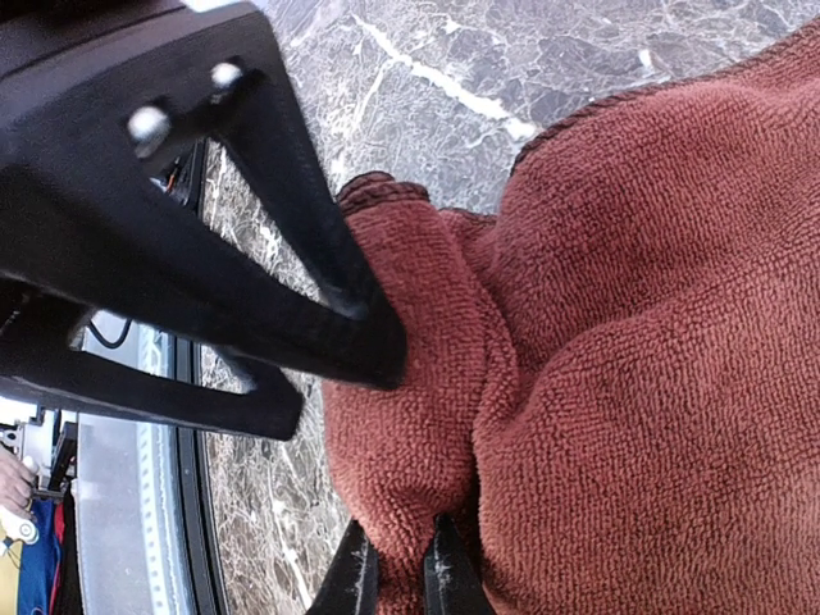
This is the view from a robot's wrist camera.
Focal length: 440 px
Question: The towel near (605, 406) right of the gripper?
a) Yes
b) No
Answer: a

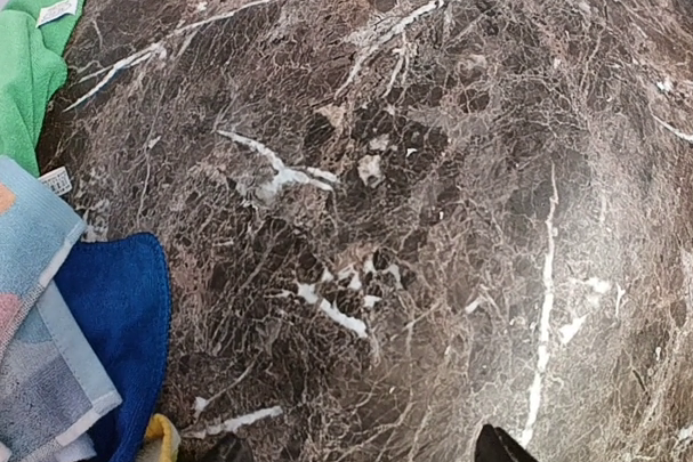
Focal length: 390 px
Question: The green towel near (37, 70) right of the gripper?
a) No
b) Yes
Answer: a

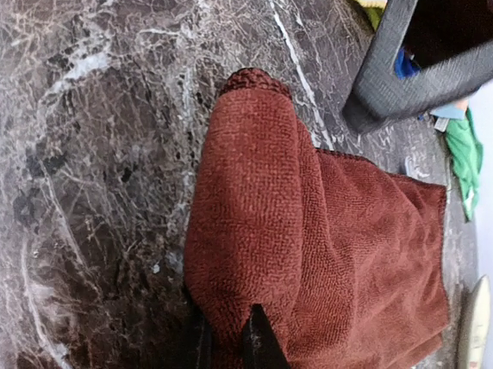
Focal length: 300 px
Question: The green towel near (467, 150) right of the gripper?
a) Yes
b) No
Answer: a

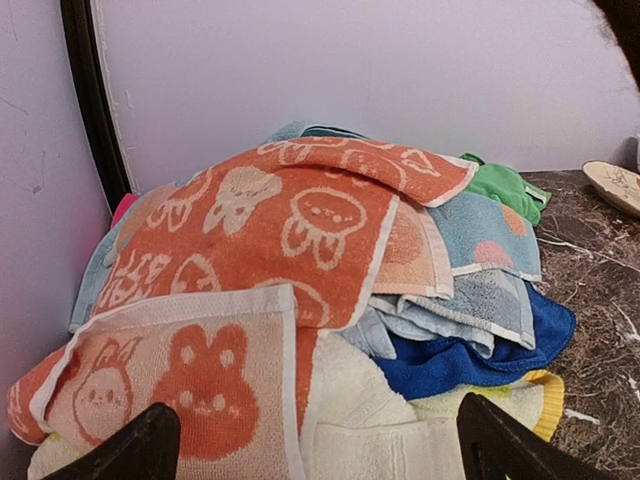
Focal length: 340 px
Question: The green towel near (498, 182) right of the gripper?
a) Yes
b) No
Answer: a

